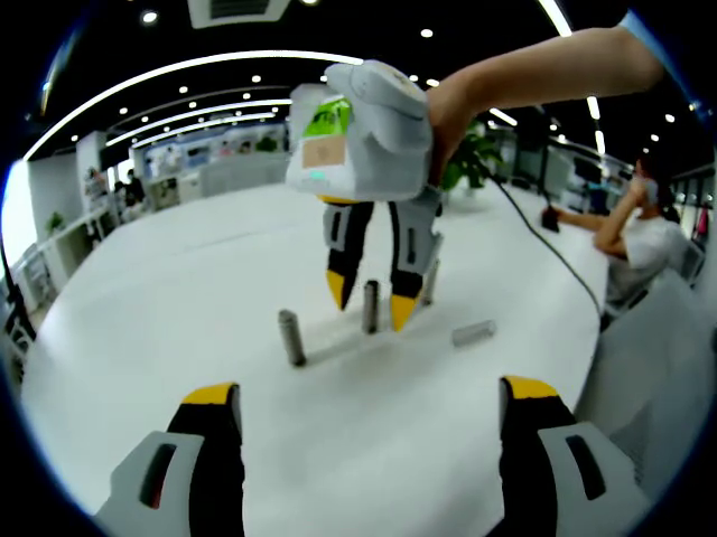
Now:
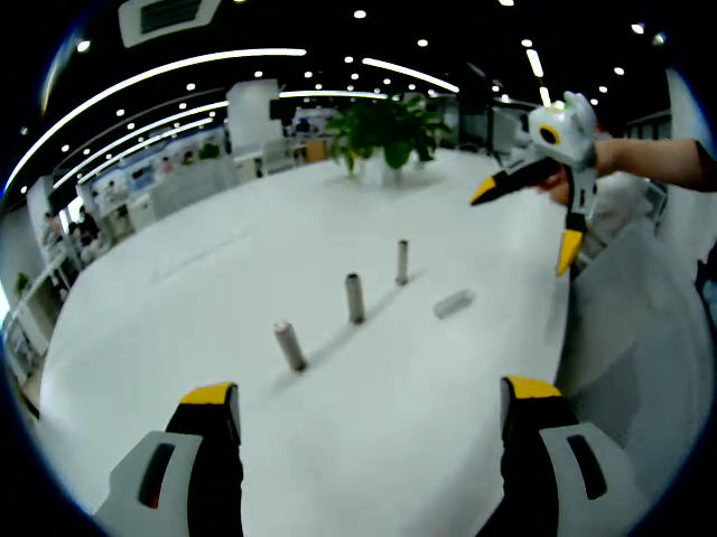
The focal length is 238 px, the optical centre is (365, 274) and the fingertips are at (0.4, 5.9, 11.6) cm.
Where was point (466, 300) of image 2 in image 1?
[488, 332]
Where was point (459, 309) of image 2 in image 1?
[478, 340]
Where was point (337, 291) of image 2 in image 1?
[356, 296]
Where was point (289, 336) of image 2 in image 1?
[293, 326]
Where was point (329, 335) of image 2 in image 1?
[337, 338]
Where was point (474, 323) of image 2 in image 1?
[492, 357]
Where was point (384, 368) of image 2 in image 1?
[386, 384]
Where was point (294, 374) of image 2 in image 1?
[293, 367]
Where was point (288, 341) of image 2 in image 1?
[291, 332]
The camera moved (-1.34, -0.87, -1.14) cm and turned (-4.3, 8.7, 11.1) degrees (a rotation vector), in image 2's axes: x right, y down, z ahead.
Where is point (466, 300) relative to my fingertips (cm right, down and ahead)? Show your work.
Same point in image 1: (488, 332)
Lens distortion: too large to triangulate
Depth by eye ~ 26.0 cm
Right of the camera ~ 11.8 cm
Down from the camera ~ 3.1 cm
From the fingertips = (right, down, depth) - fingertips = (11.8, 3.1, 26.0) - (0.4, 5.9, 11.6) = (11.4, -2.8, 14.4) cm
Between the fingers? no
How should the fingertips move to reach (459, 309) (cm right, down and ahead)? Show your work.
Same point in image 1: (478, 340)
Lens distortion: too large to triangulate
Depth by eye ~ 25.6 cm
Right of the camera ~ 10.7 cm
Down from the camera ~ 4.1 cm
From the fingertips = (right, down, depth) - fingertips = (10.7, 4.1, 25.6) - (0.4, 5.9, 11.6) = (10.3, -1.8, 14.0) cm
Between the fingers? no
